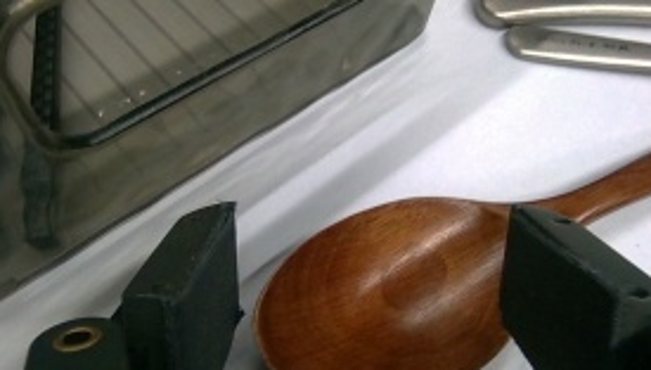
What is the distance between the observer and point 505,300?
0.09 metres

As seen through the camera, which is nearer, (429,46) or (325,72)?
(325,72)

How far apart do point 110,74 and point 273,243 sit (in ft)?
0.22

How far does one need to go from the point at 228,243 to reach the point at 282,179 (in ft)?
0.16

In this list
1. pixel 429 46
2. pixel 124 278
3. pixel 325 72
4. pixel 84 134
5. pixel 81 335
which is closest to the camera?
pixel 81 335

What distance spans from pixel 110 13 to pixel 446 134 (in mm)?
105

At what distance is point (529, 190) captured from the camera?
0.14m

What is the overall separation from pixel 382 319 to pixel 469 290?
0.059 ft

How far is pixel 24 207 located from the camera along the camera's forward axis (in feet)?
0.31

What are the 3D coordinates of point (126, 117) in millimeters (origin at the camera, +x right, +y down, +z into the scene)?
(-38, -13, 98)

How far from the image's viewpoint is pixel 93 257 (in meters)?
0.12

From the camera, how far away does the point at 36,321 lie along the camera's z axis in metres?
0.11

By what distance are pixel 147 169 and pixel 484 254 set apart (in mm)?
73

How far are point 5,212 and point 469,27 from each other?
0.467 feet

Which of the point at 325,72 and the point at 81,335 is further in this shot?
the point at 325,72

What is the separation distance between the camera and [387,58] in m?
0.16

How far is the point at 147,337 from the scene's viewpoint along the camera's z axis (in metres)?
0.07

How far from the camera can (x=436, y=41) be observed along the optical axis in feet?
0.54

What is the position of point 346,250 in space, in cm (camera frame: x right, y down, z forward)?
(0.4, 1.2, 9.7)

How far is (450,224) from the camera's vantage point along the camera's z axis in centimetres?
10.2

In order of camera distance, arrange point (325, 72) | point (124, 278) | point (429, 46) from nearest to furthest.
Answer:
point (124, 278), point (325, 72), point (429, 46)

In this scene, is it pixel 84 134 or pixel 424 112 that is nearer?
pixel 84 134

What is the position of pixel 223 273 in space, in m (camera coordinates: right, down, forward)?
(-0.017, 0.015, 0.084)
